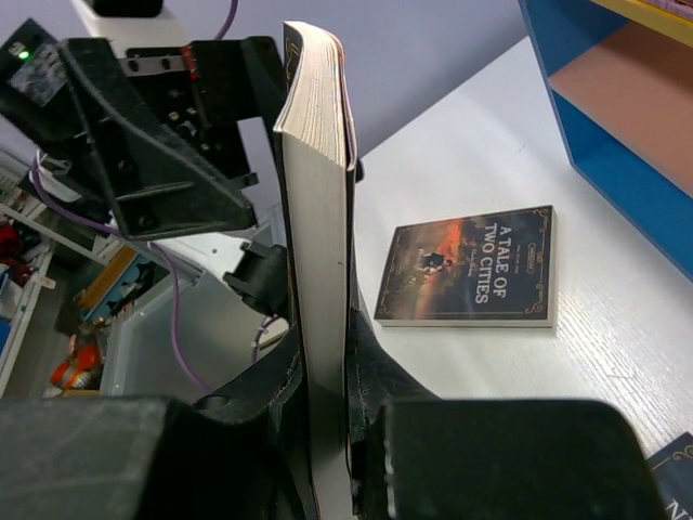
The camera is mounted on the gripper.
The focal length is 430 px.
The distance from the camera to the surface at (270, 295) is 53.9 centimeters.
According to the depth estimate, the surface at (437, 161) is 64.7 centimeters from the camera.
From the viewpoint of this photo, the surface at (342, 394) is 7.6 centimeters away.
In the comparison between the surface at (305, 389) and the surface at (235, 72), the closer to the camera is the surface at (305, 389).
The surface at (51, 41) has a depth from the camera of 25.5 centimeters.
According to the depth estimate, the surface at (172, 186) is 21.0 centimeters from the camera.
